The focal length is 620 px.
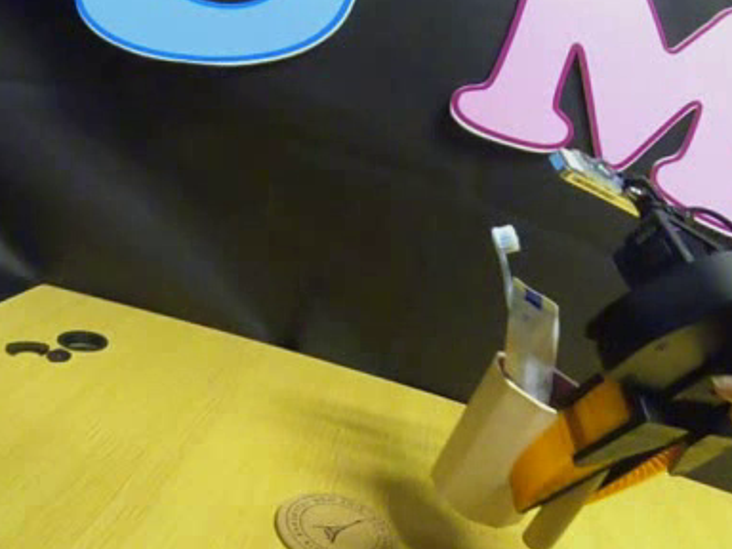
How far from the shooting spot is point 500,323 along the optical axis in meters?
0.66

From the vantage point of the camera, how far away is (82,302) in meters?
0.68

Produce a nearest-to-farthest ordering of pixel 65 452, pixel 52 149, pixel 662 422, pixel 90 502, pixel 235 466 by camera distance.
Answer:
pixel 662 422 < pixel 90 502 < pixel 65 452 < pixel 235 466 < pixel 52 149

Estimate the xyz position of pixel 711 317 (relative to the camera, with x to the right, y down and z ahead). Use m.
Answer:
(0.143, 0.009, 0.225)

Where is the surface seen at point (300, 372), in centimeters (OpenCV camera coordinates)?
(-7.1, 11.9, 64.6)

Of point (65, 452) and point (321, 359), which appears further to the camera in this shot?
point (321, 359)

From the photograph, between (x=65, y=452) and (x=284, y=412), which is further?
(x=284, y=412)

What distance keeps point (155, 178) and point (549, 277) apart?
0.43m

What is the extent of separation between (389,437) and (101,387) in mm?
274

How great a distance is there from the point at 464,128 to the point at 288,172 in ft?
0.59

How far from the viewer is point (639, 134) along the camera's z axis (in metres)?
0.57

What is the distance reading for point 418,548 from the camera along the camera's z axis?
0.40 m

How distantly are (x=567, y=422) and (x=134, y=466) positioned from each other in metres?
0.30

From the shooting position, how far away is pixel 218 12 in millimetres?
543

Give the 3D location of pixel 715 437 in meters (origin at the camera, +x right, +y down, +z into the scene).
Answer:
(0.191, 0.082, 0.281)

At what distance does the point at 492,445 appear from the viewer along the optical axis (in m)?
0.35

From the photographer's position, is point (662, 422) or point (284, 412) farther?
point (284, 412)

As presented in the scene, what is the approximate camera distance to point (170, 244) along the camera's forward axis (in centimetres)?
65.4

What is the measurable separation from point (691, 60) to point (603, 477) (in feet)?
1.62

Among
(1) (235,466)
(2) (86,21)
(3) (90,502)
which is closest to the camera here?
(3) (90,502)

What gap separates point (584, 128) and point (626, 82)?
76 millimetres

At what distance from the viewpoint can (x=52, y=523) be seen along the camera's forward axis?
12.15 inches

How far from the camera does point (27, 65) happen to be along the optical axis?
1.851 ft
